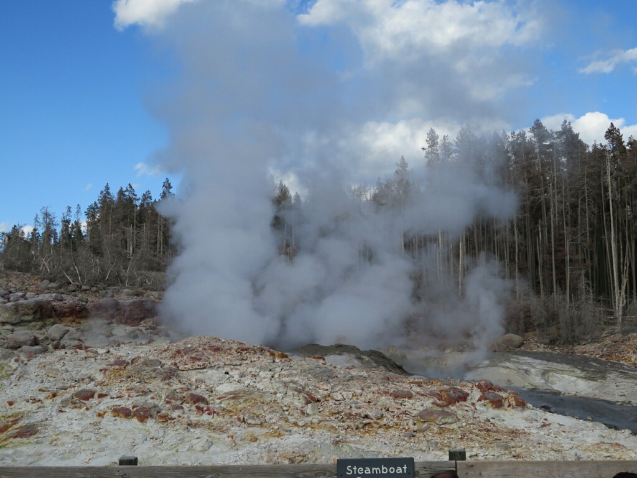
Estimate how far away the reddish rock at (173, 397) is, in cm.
943.0
